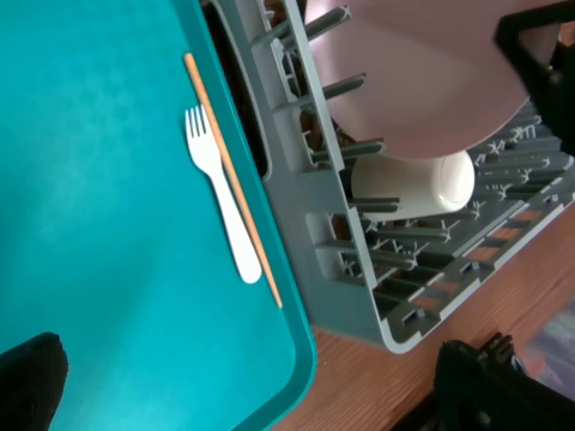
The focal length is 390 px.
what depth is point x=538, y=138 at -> 0.567m
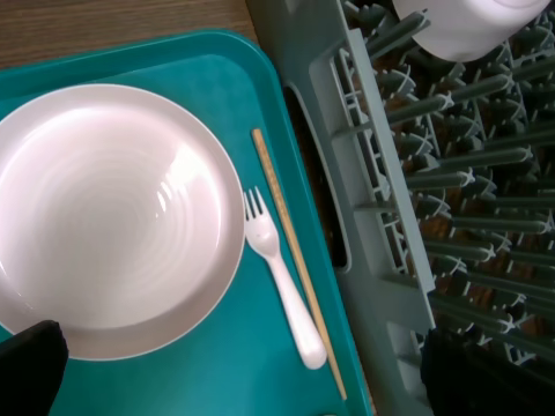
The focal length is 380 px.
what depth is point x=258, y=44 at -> 0.297m
